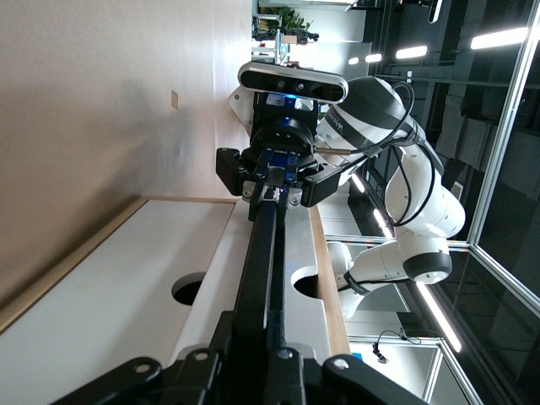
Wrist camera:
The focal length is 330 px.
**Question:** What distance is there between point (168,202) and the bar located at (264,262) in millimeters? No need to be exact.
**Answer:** 230 mm

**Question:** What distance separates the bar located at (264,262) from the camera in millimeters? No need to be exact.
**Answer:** 179 mm

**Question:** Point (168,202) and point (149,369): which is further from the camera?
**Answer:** point (168,202)

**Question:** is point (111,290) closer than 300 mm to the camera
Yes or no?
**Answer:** yes

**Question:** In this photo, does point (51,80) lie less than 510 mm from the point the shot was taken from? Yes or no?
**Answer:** yes

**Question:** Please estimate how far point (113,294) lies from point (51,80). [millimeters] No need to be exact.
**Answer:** 157 mm

